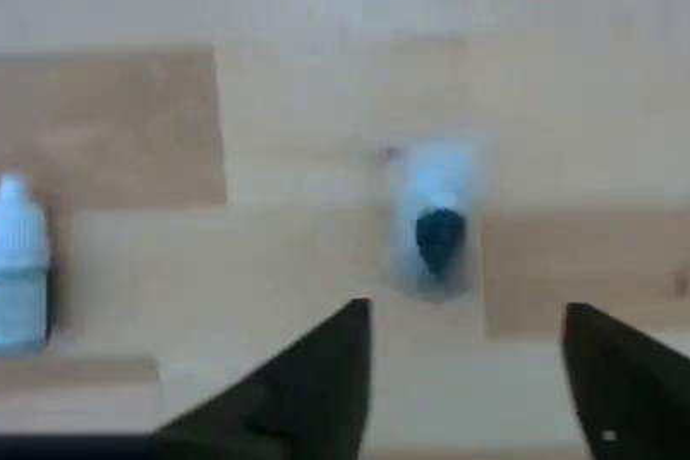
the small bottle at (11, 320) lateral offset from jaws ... 4.8 inches to the left.
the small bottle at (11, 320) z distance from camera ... 5.9 inches.
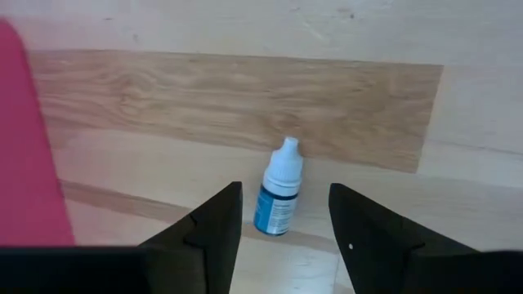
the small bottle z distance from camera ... 4.8 inches.
